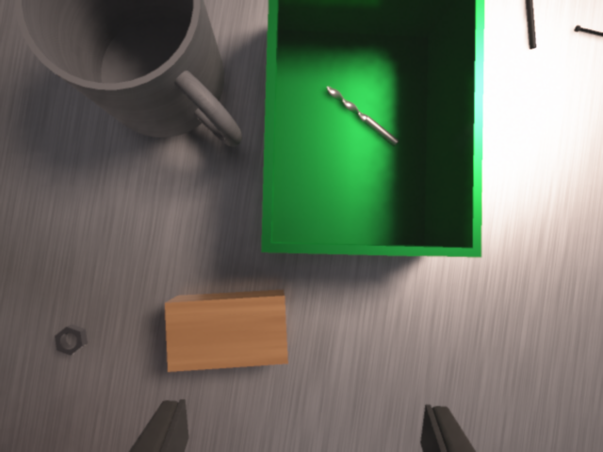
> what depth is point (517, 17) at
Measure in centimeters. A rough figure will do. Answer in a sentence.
Point (517, 17) appears at a camera distance of 33cm.
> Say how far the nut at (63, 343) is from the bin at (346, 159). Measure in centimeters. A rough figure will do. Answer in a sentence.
As the crow flies, the nut at (63, 343) to the bin at (346, 159) is 22cm.
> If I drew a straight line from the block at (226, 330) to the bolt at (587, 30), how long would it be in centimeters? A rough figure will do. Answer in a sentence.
In the real scene, the block at (226, 330) and the bolt at (587, 30) are separated by 32cm, point to point.
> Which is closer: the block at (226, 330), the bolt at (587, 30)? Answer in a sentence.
In this photo, of the block at (226, 330) and the bolt at (587, 30), the one closer to the camera is the block.
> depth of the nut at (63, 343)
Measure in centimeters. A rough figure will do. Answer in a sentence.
Along the camera's viewing axis, the nut at (63, 343) is 30cm out.
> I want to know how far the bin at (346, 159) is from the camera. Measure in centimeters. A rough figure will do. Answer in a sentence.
The depth of the bin at (346, 159) is 31cm.
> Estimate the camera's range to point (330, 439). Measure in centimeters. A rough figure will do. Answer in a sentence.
The distance between the lens and point (330, 439) is 31cm.
